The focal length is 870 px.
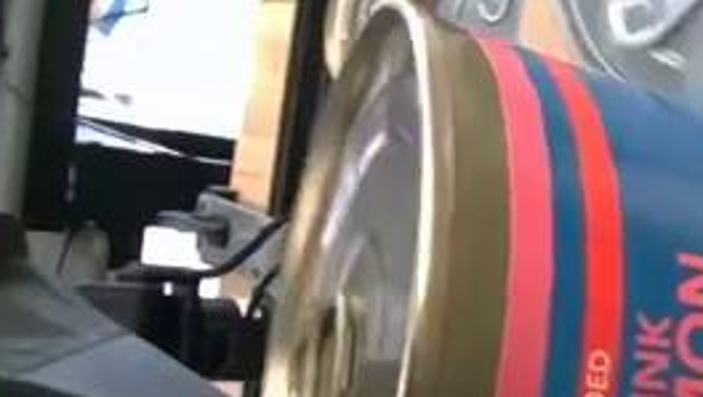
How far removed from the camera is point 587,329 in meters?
0.07

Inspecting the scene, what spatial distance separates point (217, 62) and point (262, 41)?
2.45 m

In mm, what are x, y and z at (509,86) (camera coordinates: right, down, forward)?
(15, -10, 84)

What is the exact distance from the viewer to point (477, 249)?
2.87 inches

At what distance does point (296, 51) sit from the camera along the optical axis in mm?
640

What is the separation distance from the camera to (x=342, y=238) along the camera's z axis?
0.346 feet

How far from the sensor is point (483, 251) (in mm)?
73

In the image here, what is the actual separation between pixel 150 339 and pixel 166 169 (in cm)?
38.4

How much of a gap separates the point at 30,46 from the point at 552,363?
80.0 cm

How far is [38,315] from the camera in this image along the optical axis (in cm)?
16.6

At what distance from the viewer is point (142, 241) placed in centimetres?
88.1

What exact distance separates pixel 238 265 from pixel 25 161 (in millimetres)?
291

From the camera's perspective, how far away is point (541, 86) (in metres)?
0.09

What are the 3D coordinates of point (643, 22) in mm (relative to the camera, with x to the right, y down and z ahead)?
(51, -30, 153)

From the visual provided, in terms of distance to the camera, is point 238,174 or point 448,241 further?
point 238,174

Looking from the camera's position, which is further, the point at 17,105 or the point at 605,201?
the point at 17,105

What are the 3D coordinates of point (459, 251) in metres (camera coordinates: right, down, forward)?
(0.009, 0.005, 0.073)

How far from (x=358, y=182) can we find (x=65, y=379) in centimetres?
6.7

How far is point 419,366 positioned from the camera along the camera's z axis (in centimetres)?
7.1

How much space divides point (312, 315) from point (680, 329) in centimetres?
4.8
